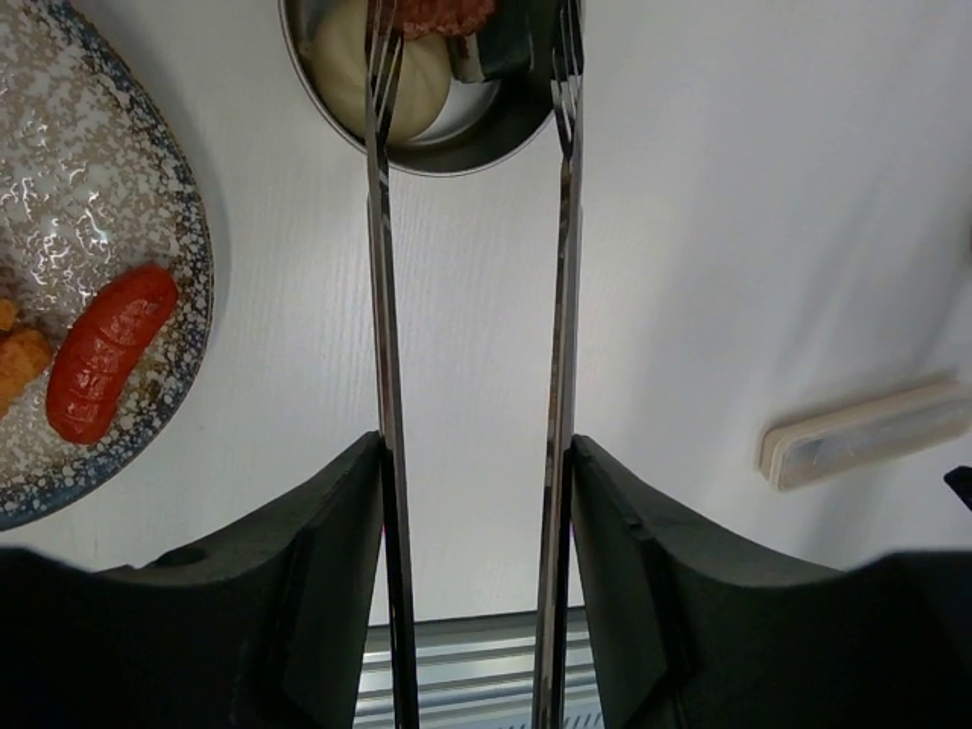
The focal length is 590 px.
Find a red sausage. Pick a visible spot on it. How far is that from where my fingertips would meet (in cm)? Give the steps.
Where the fingertips would meet: pixel (480, 447), depth ≈ 14.9 cm
Red sausage: pixel (108, 350), depth ≈ 25.2 cm
Ahead = object depth - fingertip depth = 25.2 - 14.9 = 10.3 cm
Right of the fingertips ≈ -16.1 cm
Down from the fingertips ≈ -2.8 cm
Distance = √(ahead² + right² + down²) = √(10.3² + (-16.1)² + (-2.8)²) = 19.3 cm
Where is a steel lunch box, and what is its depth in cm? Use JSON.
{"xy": [324, 111], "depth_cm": 21.4}
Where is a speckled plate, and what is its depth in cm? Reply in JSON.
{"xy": [91, 169], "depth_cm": 24.6}
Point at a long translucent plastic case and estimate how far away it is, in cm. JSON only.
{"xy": [866, 433], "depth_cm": 47.1}
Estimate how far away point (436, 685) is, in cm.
45.2
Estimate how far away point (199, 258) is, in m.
0.262
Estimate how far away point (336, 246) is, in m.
0.298
